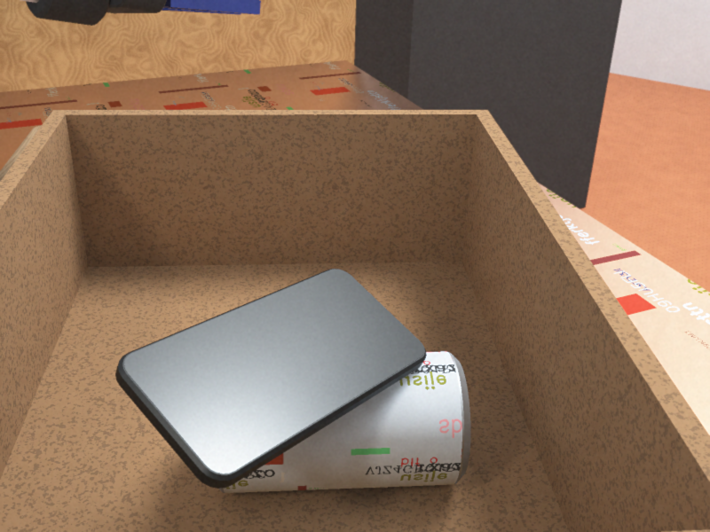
Roughly how much farther back than the phone @ <268, 373> is the point at <353, 243> (cm)?
It's 27.1 centimetres farther away.
What is the true 3D distance from the point at <229, 41> to the phone @ <268, 373> (cm)?
80.7 centimetres
What distance separates the point at <114, 353> from the camera (cm)?
Its depth is about 51.7 centimetres.
The point at <297, 85>: more than 60 centimetres from the lens or not? Answer yes or no.
yes
Is the point at <177, 62> more remote from the camera than the point at <135, 396>? Answer yes or no.
yes
What's the depth of the point at <453, 440> in this frame (cm)?
Around 38.7 centimetres.
